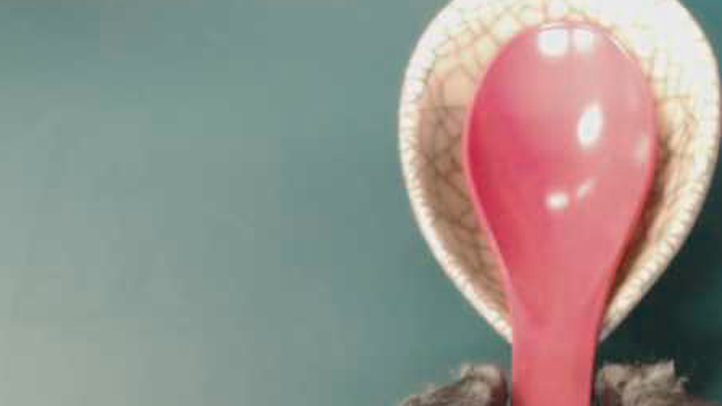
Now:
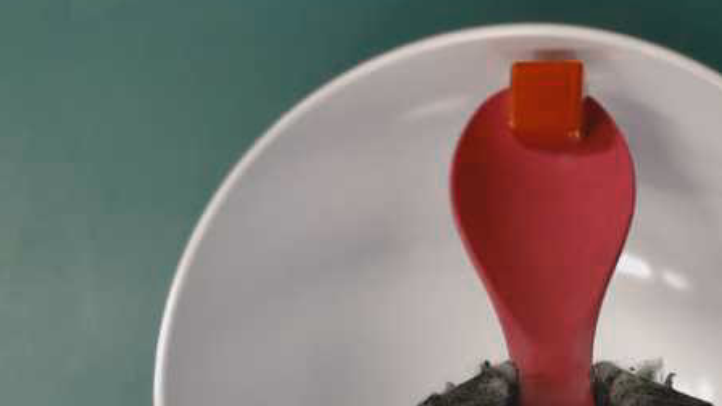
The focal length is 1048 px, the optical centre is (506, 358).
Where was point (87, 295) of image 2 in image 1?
out of view
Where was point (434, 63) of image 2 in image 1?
out of view
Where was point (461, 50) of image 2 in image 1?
out of view
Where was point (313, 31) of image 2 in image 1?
out of view
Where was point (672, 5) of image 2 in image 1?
out of view
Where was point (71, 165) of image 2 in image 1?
out of view
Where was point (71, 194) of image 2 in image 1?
out of view
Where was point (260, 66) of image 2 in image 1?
out of view
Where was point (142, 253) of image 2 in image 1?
out of view
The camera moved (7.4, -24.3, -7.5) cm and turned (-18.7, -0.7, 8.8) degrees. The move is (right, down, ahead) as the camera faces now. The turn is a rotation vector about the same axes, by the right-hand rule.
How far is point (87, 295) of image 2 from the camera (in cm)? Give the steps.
In image 1: out of view, so can't triangulate
Depth ~ 30.3 cm
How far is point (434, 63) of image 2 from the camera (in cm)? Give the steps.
In image 1: out of view, so can't triangulate
Depth ~ 23.1 cm
